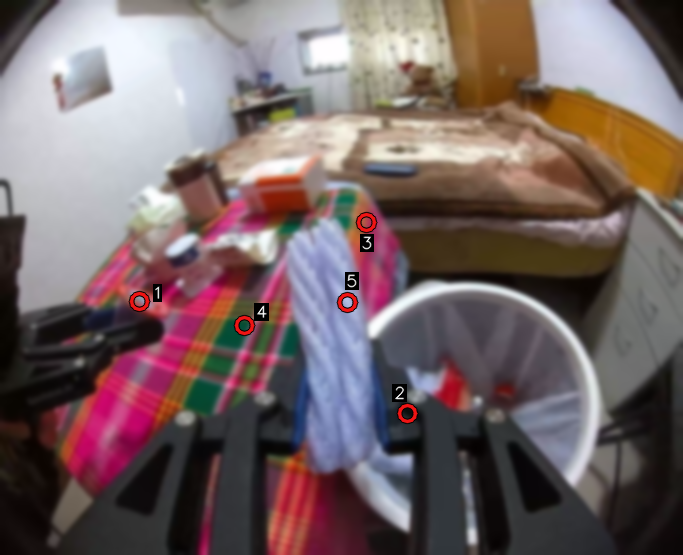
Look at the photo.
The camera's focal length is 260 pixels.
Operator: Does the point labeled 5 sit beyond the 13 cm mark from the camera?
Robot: no
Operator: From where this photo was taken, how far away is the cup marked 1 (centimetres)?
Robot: around 14.2 cm
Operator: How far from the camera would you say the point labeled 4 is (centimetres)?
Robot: around 25.6 cm
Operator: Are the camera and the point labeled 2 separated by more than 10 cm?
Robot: no
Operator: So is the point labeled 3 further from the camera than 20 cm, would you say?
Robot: yes
